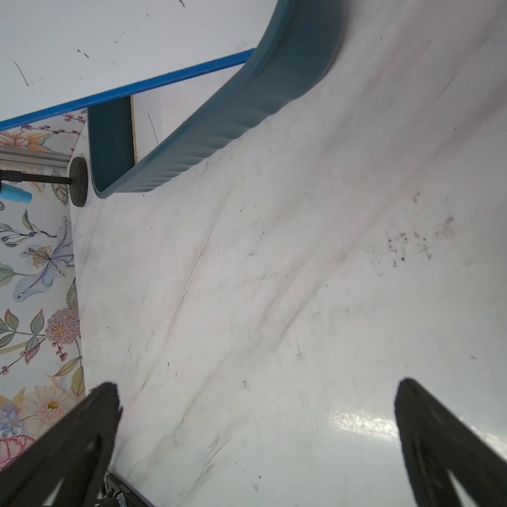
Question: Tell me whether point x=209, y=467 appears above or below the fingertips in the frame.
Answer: below

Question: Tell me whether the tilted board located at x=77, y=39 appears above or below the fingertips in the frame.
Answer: above

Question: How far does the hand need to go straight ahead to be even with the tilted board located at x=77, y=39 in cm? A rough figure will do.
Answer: 17

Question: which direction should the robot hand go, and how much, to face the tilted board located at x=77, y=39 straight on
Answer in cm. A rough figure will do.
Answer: left: 13, up: 12

